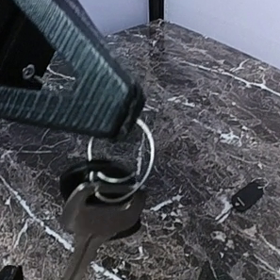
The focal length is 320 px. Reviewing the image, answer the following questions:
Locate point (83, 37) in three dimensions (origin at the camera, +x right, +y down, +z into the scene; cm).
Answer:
(-1.5, -2.6, 8.0)

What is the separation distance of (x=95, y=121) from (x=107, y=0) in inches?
28.35

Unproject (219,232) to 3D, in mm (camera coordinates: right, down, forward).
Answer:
(84, 97, 325)

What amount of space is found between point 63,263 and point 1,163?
0.569 ft

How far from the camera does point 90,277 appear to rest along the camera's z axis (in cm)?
28.7

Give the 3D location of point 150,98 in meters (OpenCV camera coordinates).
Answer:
(0.017, -0.065, 0.509)

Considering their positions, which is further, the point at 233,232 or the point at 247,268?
the point at 233,232

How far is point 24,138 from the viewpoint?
43.6 centimetres

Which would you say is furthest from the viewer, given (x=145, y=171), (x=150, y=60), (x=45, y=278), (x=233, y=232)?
(x=150, y=60)

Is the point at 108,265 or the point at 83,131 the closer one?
the point at 83,131

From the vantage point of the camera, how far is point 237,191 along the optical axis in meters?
0.36

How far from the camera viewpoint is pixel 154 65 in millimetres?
593

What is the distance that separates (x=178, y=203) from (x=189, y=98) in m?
0.21

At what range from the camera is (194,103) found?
499 mm

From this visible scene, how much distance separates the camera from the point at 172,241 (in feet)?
1.05

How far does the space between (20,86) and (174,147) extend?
0.32 metres

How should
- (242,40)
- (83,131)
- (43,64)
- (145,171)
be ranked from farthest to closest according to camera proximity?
1. (242,40)
2. (145,171)
3. (43,64)
4. (83,131)

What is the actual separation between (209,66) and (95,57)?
0.54m

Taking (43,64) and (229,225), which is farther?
(229,225)

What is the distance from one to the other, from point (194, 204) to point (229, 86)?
0.854 feet

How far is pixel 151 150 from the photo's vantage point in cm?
41.9

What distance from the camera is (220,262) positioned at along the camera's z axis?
0.977ft

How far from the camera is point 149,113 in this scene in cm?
47.9
